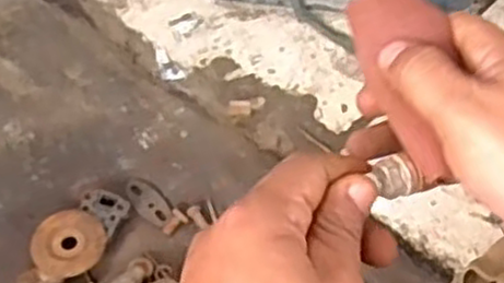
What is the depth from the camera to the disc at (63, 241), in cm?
79.8
